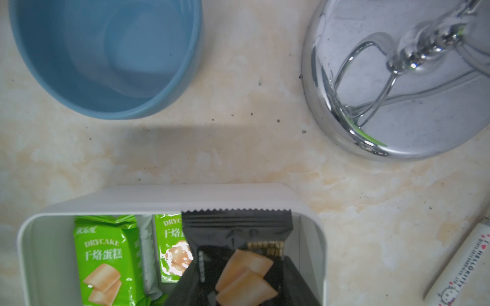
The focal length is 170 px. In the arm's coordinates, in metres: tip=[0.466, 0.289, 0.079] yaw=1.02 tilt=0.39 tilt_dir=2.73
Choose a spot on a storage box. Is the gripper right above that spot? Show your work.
Storage box: at (45, 239)
Where the gripper would land: (242, 256)
Offset right in the picture ≈ -0.130 m
Offset up in the picture ≈ 0.000 m
Picture right, in the arm's axes = (cos(yaw), sin(yaw)) = (cos(1.02), sin(1.02)) = (0.523, 0.852)
Picture up, in the arm's axes = (-sin(yaw), cos(yaw)) = (-0.852, 0.523)
Move = offset right × picture right + offset up × picture up = -0.130 × (0.523, 0.852) + 0.000 × (-0.852, 0.523) = (-0.068, -0.111) m
Goal = tip + move = (0.466, 0.289) + (-0.068, -0.111) = (0.398, 0.178) m
Distance to move = √((-0.068)² + (-0.111)²) = 0.130 m
Lined up (within 0.02 m)? 0.130 ≥ 0.02, so no
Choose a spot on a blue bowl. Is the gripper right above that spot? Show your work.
Blue bowl: at (111, 54)
Where the gripper would land: (242, 256)
Offset right in the picture ≈ -0.110 m
Offset up in the picture ≈ 0.126 m
Picture right, in the arm's axes = (cos(yaw), sin(yaw)) = (cos(1.02), sin(1.02)) = (0.523, 0.852)
Picture up, in the arm's axes = (-sin(yaw), cos(yaw)) = (-0.852, 0.523)
Move = offset right × picture right + offset up × picture up = -0.110 × (0.523, 0.852) + 0.126 × (-0.852, 0.523) = (-0.165, -0.028) m
Goal = tip + move = (0.466, 0.289) + (-0.165, -0.028) = (0.301, 0.261) m
Distance to move = √((-0.165)² + (-0.028)²) = 0.167 m
Lined up (within 0.02 m)? 0.167 ≥ 0.02, so no
